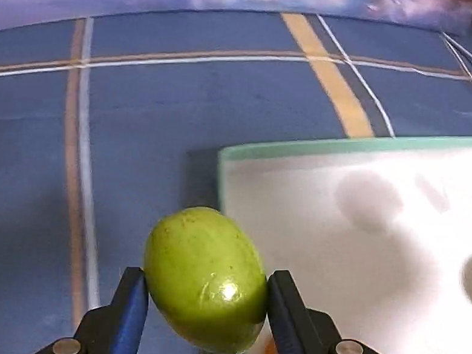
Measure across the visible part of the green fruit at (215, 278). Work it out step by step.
Real span ~ 3.5 cm
Endpoints: (158, 310), (259, 254)
Apparent span = sqrt((259 - 158)**2 + (310 - 254)**2) = 115 px
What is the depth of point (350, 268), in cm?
22.4
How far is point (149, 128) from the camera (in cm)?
25.8
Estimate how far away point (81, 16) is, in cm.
31.2
